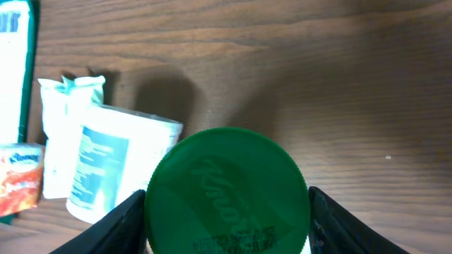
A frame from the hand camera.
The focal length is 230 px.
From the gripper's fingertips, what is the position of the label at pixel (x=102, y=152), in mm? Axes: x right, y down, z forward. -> [-85, -16, 66]
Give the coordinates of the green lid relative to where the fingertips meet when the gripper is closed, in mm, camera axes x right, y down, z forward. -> [1, -6, -11]
